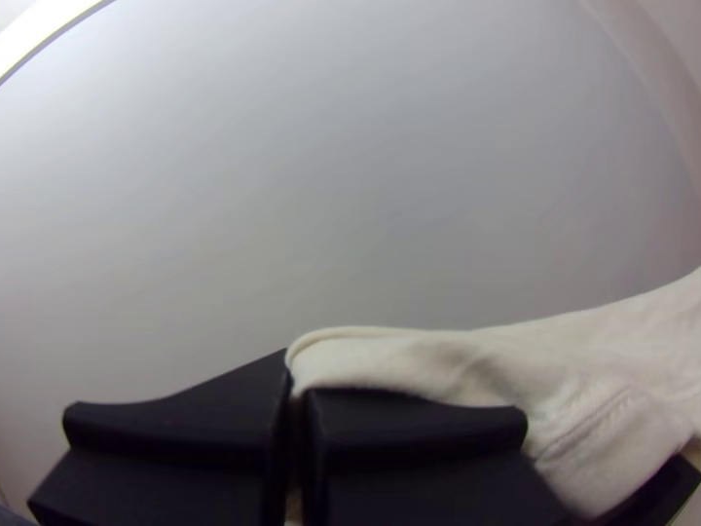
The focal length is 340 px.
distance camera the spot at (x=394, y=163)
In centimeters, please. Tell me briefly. Depth: 42.9 cm.
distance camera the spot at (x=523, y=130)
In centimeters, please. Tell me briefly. Depth: 46.9 cm.
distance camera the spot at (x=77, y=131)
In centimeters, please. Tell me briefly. Depth: 39.0 cm.
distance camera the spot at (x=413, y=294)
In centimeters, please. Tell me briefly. Depth: 40.2 cm.
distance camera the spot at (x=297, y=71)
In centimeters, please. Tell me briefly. Depth: 44.0 cm.
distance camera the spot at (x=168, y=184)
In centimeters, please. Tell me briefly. Depth: 39.2 cm.
